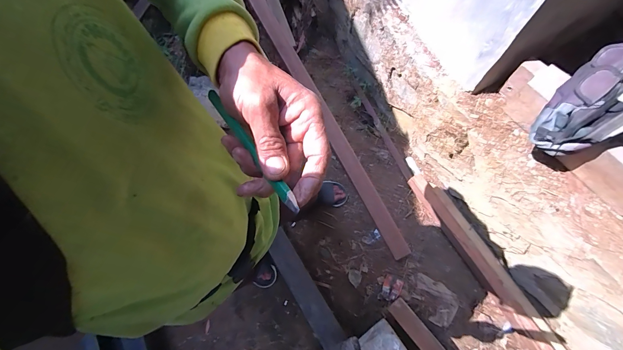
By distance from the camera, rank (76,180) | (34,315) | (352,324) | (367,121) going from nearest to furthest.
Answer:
(76,180)
(34,315)
(352,324)
(367,121)

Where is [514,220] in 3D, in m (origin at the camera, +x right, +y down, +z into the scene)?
(0.649, 0.145, 0.929)

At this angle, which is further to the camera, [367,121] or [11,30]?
[367,121]

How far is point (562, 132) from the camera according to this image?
2.266 feet

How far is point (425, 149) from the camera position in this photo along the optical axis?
1.15m

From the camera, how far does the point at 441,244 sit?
1.15m

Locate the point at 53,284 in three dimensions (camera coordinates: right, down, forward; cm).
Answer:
(-21.9, 9.3, 24.6)

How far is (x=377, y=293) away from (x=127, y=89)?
44.69 inches

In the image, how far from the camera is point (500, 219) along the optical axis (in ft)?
3.23

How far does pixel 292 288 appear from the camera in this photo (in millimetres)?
1066

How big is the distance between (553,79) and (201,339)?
1.44 meters

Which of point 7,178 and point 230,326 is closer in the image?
point 7,178

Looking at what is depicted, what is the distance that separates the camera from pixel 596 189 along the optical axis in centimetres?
78.2

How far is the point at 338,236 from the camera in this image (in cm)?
121.2

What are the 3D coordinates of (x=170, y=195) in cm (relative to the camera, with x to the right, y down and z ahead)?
(-11.6, 1.7, 23.9)

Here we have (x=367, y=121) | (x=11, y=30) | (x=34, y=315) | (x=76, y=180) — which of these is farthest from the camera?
(x=367, y=121)

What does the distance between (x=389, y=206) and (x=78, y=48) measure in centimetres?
115.5

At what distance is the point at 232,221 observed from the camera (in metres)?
0.35

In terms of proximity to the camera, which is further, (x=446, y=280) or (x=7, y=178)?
(x=446, y=280)

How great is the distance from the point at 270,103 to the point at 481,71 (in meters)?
0.84

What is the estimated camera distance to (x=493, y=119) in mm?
872

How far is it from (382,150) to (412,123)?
0.17 m

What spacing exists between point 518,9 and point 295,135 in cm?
73.5
